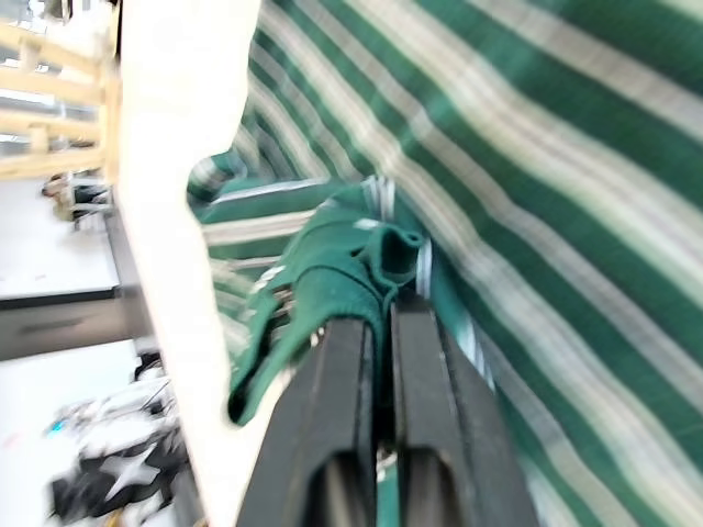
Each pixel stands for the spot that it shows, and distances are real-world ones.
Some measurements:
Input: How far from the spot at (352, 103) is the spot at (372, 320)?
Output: Estimated: 9.5 centimetres.
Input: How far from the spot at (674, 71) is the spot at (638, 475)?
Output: Estimated: 9.7 centimetres.
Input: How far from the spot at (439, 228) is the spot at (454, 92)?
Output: Estimated: 4.0 centimetres.
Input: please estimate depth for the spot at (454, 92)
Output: 9.9 centimetres or so.
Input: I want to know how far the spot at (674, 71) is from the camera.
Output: The depth is 7.0 centimetres.
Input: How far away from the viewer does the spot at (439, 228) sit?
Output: It's about 10.7 centimetres away.
